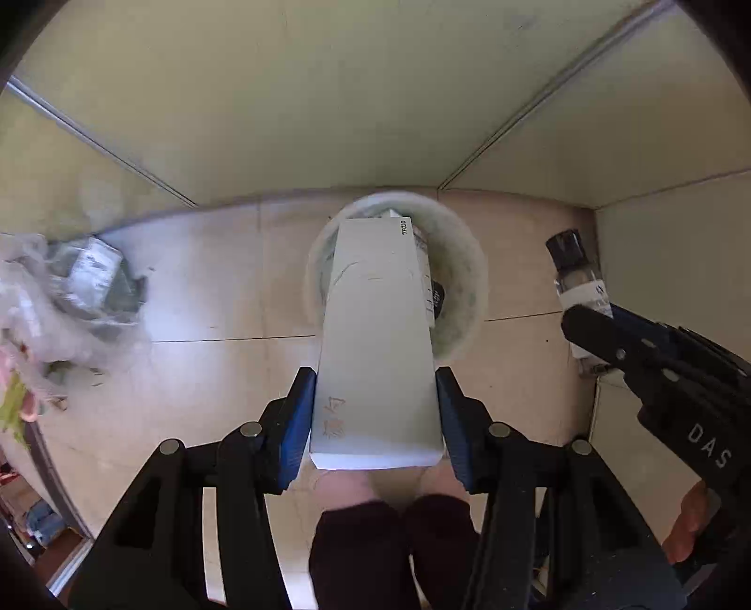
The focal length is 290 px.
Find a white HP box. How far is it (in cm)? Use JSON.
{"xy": [376, 415], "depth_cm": 10.0}
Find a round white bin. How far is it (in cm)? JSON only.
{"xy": [455, 253], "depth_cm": 28.2}
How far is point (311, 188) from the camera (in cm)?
37.9
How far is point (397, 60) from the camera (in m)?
0.140
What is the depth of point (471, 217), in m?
0.398
